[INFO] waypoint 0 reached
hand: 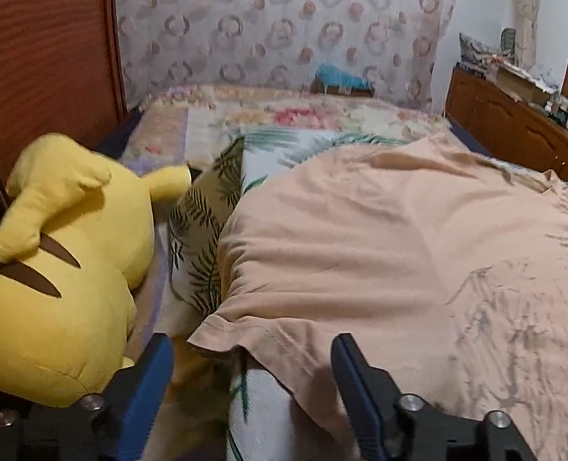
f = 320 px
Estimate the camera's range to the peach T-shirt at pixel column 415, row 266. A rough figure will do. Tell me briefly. 19 cm, roughly.
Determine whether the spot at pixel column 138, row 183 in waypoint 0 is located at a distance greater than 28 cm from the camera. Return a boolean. true
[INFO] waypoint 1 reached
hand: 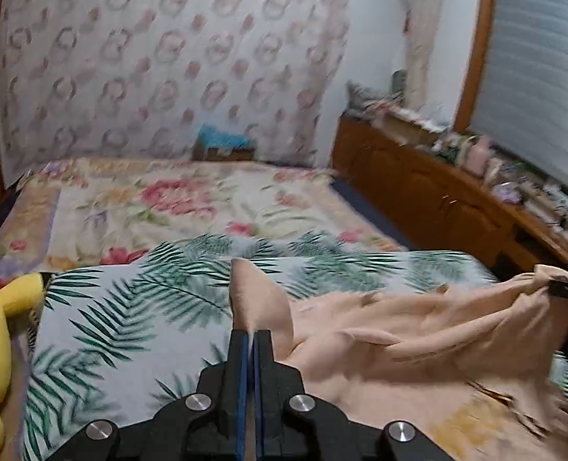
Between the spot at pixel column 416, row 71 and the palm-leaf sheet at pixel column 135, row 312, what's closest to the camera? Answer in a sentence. The palm-leaf sheet at pixel column 135, row 312 is nearer the lens.
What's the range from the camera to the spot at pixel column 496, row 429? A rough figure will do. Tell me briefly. 22 cm from the camera.
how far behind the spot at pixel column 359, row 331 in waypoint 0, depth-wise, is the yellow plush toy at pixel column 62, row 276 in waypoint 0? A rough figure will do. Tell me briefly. Around 14 cm deeper.
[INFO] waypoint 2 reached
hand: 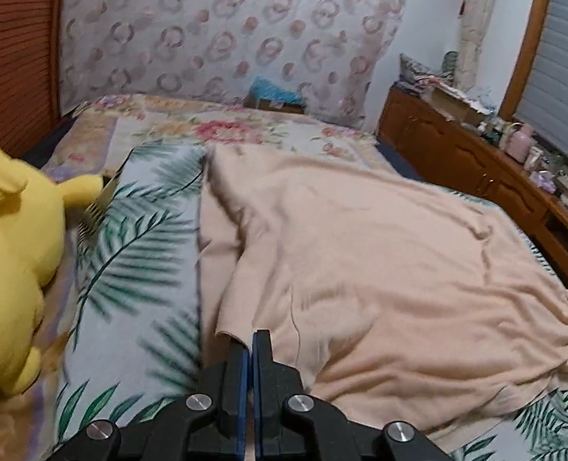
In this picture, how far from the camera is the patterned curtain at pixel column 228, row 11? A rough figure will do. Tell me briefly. Roughly 169 cm from the viewpoint.
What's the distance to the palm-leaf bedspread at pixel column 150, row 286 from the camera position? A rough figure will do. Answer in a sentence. It's about 20 cm away.
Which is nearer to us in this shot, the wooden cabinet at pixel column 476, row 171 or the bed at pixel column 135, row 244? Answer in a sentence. Pretty sure it's the bed.
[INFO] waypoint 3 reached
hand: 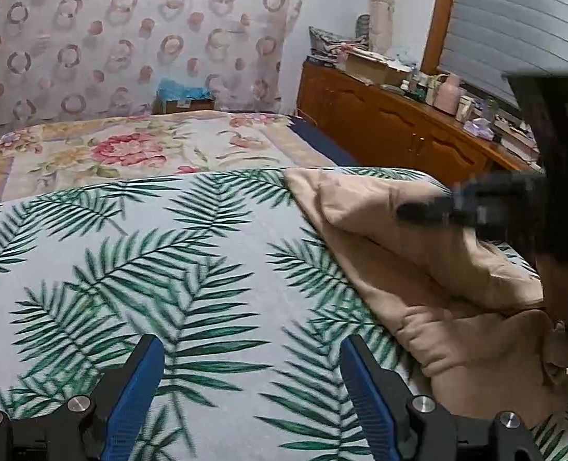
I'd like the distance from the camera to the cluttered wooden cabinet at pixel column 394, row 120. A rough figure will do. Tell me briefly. 163 cm, roughly.
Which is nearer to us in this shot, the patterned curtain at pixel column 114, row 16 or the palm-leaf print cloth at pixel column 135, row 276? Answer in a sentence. The palm-leaf print cloth is nearer.
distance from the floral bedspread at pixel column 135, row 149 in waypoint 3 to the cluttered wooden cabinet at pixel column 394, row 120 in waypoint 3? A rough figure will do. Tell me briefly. Around 132 cm, point to point.
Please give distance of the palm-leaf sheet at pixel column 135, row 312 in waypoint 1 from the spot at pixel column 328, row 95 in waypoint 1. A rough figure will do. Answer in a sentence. I'd say 236 cm.
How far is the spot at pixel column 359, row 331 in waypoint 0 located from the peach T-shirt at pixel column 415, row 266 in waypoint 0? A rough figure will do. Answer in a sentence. That's roughly 7 cm.
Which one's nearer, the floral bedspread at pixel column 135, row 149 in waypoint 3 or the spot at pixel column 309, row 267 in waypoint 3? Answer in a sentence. The spot at pixel column 309, row 267 in waypoint 3 sits closer.
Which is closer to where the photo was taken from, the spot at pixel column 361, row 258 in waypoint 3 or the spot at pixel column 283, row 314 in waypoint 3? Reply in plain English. The spot at pixel column 283, row 314 in waypoint 3, by the look of it.
